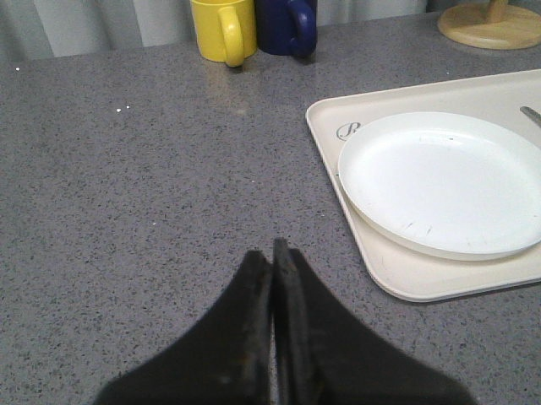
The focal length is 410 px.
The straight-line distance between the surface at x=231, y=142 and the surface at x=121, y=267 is 18 centimeters.
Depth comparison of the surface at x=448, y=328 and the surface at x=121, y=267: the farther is the surface at x=121, y=267.
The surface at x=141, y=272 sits 33 centimeters from the camera.
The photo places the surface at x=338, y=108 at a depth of 48 centimeters.
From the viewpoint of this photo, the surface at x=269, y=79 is 55 centimeters away.
